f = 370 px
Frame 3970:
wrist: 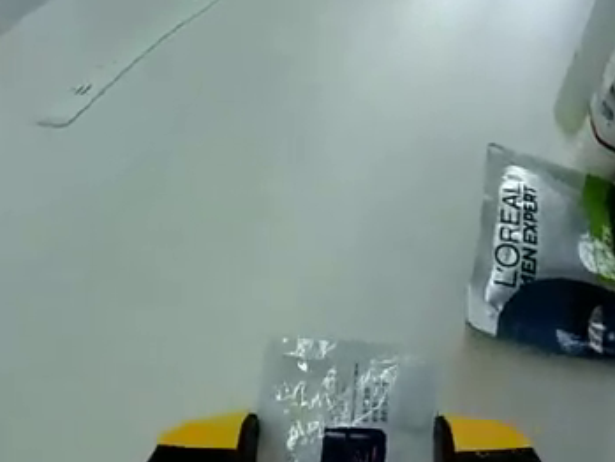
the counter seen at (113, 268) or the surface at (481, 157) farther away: the surface at (481, 157)
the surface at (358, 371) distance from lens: 0.130 meters
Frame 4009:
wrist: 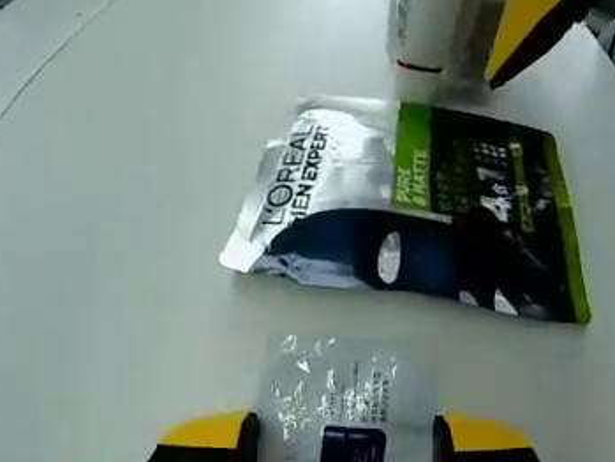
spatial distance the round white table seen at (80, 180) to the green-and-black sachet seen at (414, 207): 0.188 meters
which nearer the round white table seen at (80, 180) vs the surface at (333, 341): the surface at (333, 341)
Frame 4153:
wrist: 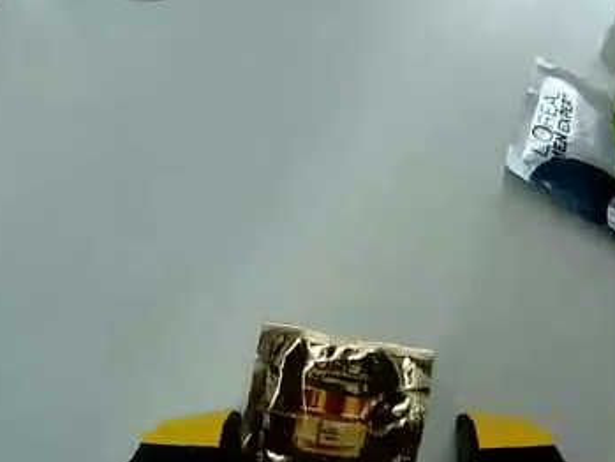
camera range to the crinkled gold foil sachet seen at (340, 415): 0.119 meters
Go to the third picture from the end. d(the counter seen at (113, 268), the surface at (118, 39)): 0.292 meters
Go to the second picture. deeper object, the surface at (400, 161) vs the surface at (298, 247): the surface at (400, 161)
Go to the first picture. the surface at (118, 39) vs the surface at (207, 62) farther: the surface at (118, 39)
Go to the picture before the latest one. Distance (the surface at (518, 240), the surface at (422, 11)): 0.115 meters
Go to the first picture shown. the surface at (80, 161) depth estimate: 0.210 meters
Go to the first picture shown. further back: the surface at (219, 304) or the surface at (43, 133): the surface at (43, 133)
